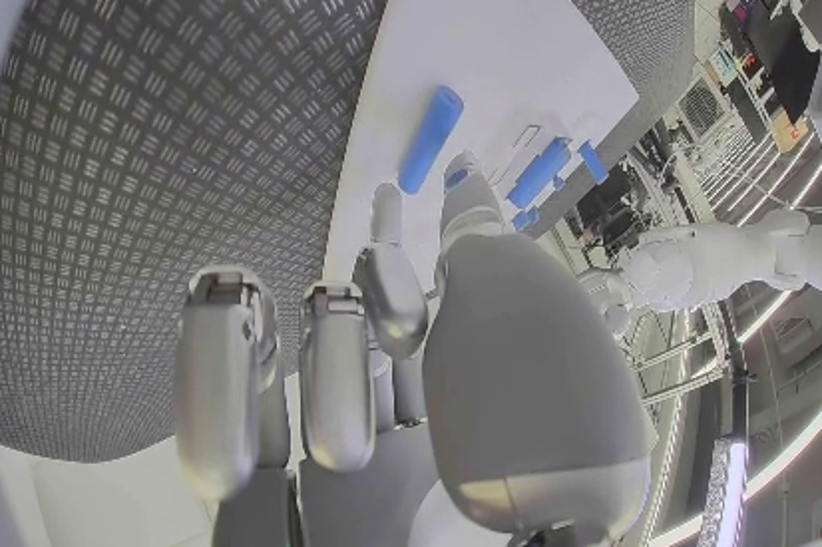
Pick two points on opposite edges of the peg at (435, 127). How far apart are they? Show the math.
Physical span ≈ 5.5 cm
Edge pixels: (406, 193), (453, 90)
Span in the image = √((453 − 406)² + (193 − 90)²) = 113 px
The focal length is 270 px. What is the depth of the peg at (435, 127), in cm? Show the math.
Depth = focal length × physical span / span in the image = 270 × 5.5 / 113 = 13.1 cm
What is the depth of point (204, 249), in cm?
11.1
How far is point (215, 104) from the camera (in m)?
0.07
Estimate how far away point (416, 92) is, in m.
0.12
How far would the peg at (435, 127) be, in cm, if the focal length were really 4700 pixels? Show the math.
Depth = focal length × physical span / span in the image = 4700 × 5.5 / 113 = 228.8 cm
